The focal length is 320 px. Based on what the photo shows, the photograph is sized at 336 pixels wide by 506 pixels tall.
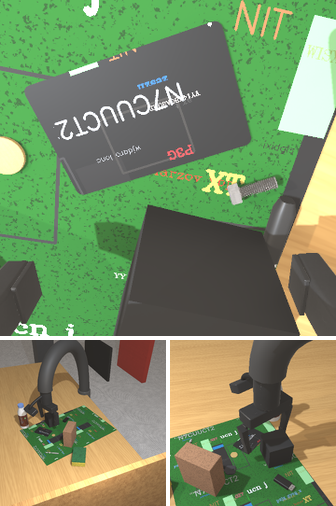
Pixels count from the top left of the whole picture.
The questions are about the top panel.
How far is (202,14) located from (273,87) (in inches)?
1.63

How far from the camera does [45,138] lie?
14.9 centimetres

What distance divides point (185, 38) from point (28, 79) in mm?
67

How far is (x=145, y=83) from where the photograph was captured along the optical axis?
0.136 metres

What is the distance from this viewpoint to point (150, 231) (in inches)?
5.54

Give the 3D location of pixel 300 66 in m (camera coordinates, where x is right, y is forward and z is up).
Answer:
(0.055, 0.130, 0.042)

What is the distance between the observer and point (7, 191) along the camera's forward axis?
6.33 inches

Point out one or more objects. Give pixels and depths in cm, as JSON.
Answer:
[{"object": "card", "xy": [144, 109], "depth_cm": 14.0}, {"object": "coin", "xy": [4, 155], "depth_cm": 15.1}, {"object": "bolt", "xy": [250, 187], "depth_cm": 14.8}, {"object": "cube", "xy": [202, 281], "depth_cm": 12.1}, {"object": "plug", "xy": [279, 226], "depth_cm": 15.0}]

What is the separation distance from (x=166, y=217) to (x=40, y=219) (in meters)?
0.064

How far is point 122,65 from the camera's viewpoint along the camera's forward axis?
0.133 m

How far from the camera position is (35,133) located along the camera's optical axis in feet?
0.486

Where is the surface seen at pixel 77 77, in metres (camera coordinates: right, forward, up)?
(-0.037, 0.136, 0.037)

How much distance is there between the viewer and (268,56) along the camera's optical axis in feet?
0.425

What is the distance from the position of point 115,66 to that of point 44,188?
0.069 meters

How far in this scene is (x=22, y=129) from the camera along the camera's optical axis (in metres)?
0.147
